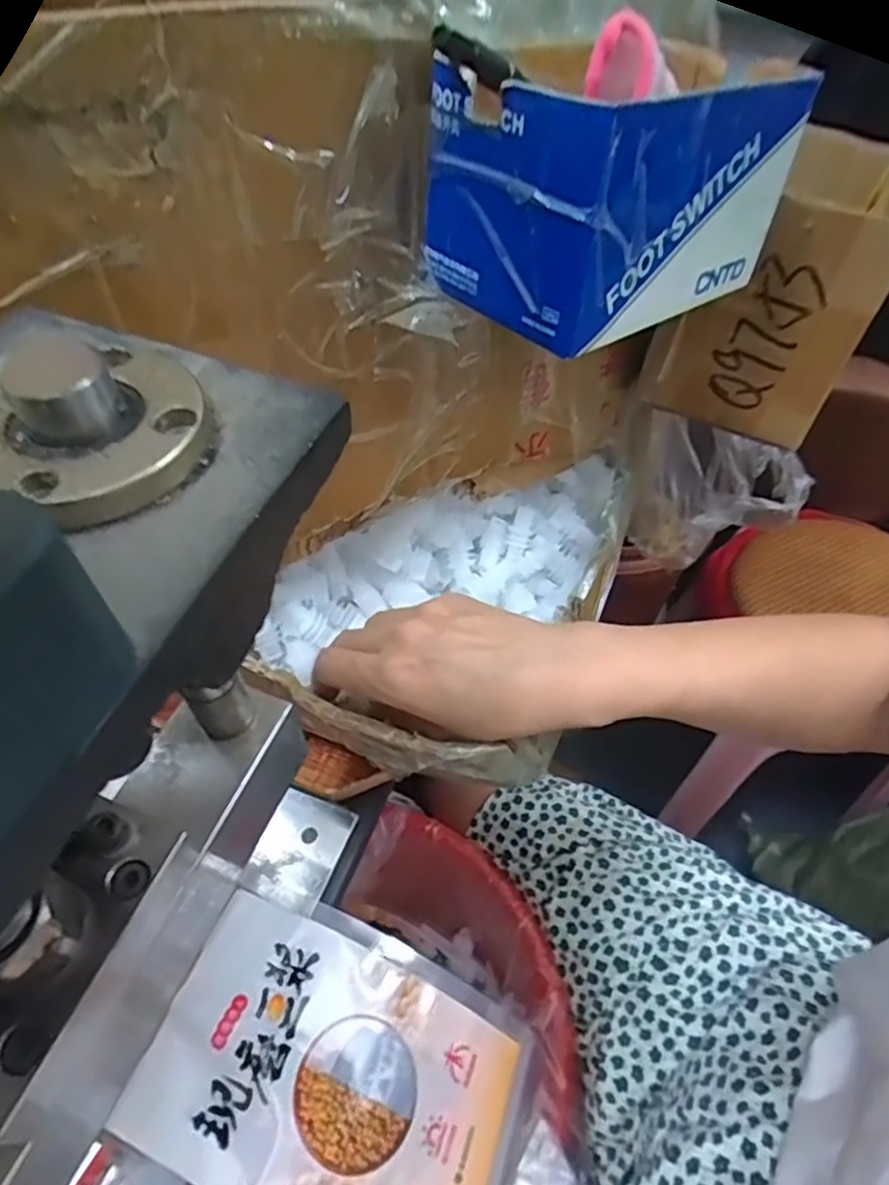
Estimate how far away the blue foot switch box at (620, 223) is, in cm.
23.4
